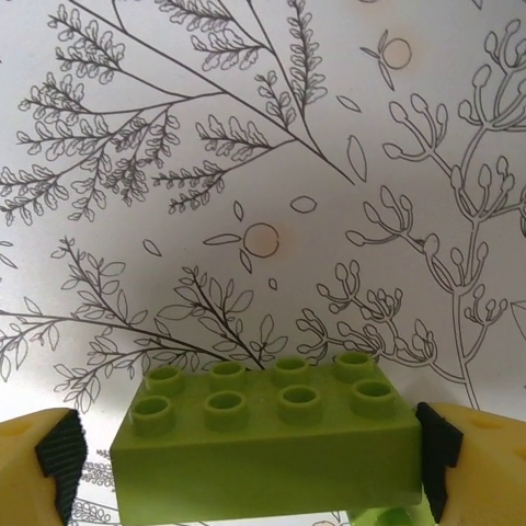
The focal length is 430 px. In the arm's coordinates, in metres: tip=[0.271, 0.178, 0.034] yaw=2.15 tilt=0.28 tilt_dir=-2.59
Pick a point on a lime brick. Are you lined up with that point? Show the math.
Lime brick: at (295, 437)
Spot straight below the gripper: (248, 425)
Error right in the picture ≈ 0.009 m
Error up in the picture ≈ 0.001 m
Picture right, in the arm's axes = (cos(yaw), sin(yaw)) = (cos(2.15), sin(2.15)) = (-0.547, 0.837)
Picture up, in the arm's axes = (-sin(yaw), cos(yaw)) = (-0.837, -0.547)
Move = error right · picture right + error up · picture up = 0.009 · (-0.547, 0.837) + 0.001 · (-0.837, -0.547) = (-0.006, 0.007) m
New position = tip + move = (0.271, 0.178) + (-0.006, 0.007) = (0.265, 0.185) m
Length of the move = √((-0.006)² + 0.007²) = 0.009 m
Lined up (within 0.02 m)? 0.009 < 0.02, so yes
